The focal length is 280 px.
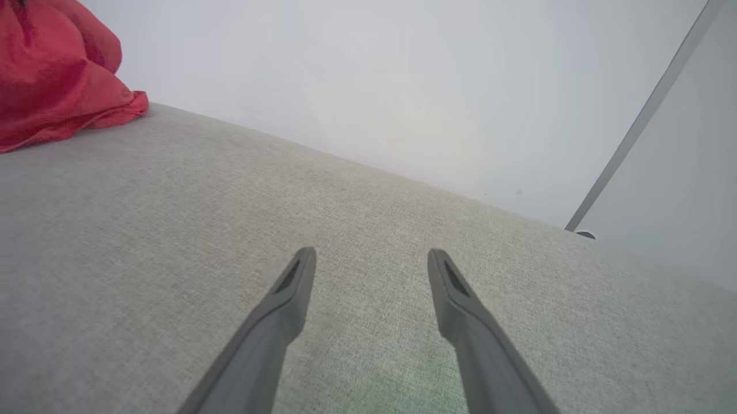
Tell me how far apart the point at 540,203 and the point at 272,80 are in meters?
0.568

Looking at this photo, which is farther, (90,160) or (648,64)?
(648,64)

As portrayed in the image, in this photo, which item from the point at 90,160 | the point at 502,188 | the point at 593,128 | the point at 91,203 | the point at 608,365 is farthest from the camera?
the point at 502,188

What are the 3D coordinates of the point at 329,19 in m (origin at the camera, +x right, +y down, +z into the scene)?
(-0.064, -0.317, 0.472)

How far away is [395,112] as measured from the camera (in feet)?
1.699

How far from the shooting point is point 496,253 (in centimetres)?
23.2

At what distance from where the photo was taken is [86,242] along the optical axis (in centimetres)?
17.6

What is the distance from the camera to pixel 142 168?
10.12 inches

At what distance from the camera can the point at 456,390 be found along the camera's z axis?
13.6cm

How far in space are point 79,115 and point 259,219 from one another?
0.258m

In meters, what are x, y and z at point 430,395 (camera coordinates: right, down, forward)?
(0.030, 0.090, 0.133)

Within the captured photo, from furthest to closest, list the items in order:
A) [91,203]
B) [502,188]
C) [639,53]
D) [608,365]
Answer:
1. [502,188]
2. [639,53]
3. [91,203]
4. [608,365]

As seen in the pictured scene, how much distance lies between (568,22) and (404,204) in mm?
340

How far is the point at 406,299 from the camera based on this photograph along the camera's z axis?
0.176 m

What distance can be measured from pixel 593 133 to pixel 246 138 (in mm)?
502

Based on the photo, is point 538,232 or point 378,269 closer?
point 378,269

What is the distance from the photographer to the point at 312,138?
0.604 metres

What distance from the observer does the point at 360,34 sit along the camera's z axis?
468 mm

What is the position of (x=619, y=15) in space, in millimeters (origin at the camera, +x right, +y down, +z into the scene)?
(313, -238, 329)

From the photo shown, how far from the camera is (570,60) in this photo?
379 mm

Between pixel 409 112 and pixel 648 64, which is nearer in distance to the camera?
pixel 648 64

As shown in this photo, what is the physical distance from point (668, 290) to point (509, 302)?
18.1 cm

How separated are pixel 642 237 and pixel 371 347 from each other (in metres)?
0.603
